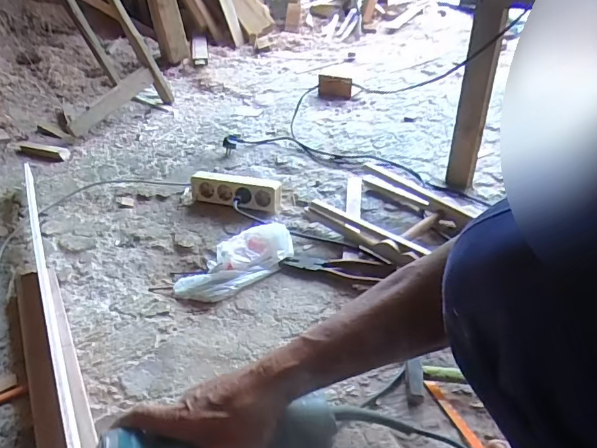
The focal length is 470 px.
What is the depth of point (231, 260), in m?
0.796
